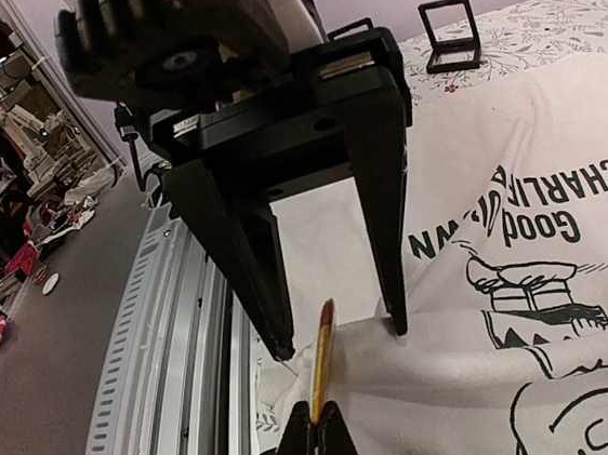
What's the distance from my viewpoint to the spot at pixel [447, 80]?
0.397 m
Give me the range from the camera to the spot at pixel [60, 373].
0.324 m
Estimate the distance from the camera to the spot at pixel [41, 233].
0.635 m
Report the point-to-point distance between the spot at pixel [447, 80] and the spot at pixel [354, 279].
0.291 m
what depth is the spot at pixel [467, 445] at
0.121 m
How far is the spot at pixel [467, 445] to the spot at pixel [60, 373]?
0.398 m
